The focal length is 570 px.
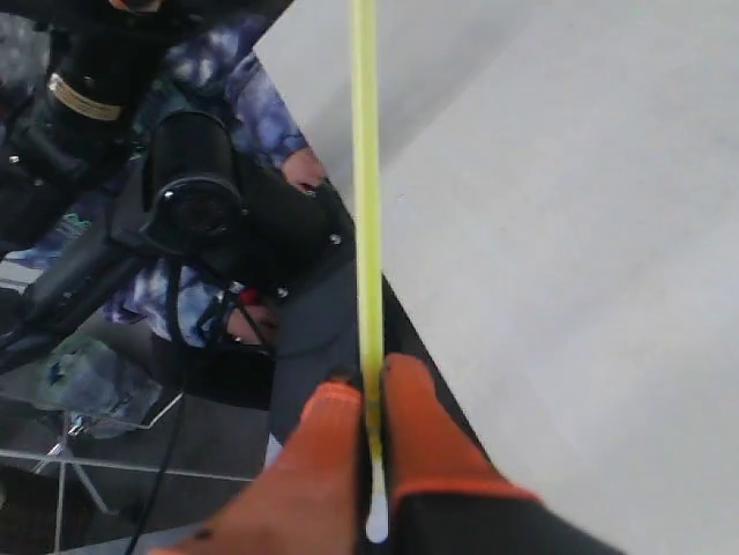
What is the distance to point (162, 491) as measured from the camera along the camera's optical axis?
5.844ft

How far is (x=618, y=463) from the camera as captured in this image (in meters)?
0.300

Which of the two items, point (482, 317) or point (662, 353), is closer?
point (662, 353)

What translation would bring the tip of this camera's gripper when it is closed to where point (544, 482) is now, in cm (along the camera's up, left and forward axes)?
(-9.4, -9.6, 19.9)

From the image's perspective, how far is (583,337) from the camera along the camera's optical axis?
34.1cm

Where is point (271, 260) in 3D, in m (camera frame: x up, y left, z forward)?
(-0.006, 0.082, 0.485)

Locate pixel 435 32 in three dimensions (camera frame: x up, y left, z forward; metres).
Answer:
(0.222, -0.068, 0.577)

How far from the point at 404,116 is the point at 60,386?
170.5cm

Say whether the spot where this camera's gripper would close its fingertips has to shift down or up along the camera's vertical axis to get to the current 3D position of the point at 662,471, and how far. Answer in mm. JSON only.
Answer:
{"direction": "down", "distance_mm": 75}

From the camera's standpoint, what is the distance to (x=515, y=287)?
1.264 ft

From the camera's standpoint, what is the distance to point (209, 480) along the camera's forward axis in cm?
166.9

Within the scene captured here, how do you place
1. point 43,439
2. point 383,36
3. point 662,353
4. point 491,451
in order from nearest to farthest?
point 662,353
point 491,451
point 383,36
point 43,439

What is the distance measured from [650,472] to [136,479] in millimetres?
1930

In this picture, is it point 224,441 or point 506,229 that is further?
point 224,441

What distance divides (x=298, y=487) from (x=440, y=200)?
0.405 meters

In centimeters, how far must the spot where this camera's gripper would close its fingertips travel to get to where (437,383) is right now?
28.9

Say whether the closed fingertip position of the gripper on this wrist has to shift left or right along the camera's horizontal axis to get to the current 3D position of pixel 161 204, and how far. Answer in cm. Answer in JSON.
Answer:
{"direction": "left", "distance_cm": 14.8}

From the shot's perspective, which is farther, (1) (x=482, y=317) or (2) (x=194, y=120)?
(2) (x=194, y=120)

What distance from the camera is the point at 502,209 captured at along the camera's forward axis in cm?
42.2

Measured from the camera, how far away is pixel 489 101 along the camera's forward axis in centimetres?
48.3

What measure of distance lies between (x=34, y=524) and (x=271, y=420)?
177.4 centimetres

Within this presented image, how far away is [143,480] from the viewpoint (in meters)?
1.856

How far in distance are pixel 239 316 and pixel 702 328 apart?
37.4cm

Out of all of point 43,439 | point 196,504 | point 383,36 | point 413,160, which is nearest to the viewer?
point 413,160

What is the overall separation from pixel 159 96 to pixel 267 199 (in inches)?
18.55

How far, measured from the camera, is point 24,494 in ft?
5.989

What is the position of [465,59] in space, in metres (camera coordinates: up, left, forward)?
(0.179, -0.090, 0.528)
